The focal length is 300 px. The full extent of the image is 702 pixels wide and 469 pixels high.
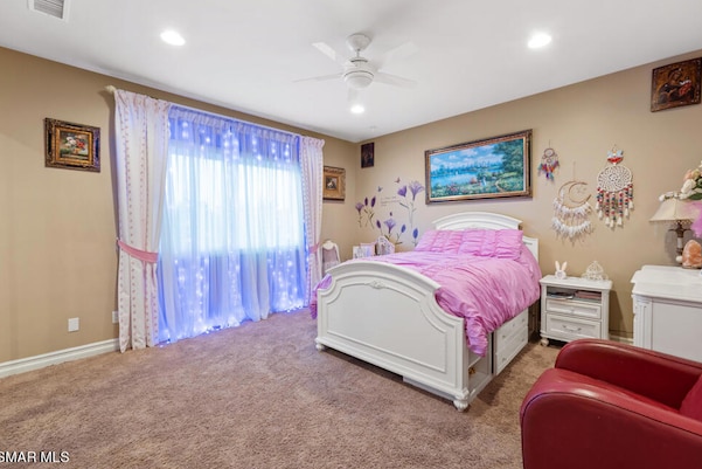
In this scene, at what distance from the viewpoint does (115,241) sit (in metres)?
2.89

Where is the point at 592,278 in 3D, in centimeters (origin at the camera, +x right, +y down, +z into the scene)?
(230, 42, 286)

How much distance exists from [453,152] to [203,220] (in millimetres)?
3152

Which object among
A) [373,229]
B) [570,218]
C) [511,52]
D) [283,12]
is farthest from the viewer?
[373,229]

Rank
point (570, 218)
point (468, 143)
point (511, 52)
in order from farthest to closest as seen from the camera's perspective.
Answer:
point (468, 143) > point (570, 218) > point (511, 52)

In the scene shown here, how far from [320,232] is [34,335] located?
10.0ft

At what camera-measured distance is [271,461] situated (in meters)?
1.54

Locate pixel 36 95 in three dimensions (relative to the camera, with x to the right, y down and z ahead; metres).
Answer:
(-2.59, -1.15, 2.52)

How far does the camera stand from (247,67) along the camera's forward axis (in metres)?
2.68

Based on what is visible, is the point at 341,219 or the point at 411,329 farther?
the point at 341,219

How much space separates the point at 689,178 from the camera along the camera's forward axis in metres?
1.66

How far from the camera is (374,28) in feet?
7.02

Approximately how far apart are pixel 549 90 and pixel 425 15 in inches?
78.2

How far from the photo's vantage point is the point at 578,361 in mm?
1402

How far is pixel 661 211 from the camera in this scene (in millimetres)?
2352

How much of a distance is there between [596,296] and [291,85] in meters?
3.49

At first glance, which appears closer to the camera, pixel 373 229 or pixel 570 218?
pixel 570 218

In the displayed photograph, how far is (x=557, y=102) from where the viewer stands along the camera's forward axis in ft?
10.2

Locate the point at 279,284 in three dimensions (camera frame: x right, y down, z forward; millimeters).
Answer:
(-949, 666, 4080)

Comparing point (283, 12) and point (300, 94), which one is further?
point (300, 94)

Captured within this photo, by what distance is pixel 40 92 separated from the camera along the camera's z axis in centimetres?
253

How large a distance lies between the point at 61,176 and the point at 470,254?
392 centimetres

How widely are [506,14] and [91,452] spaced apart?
11.6 ft
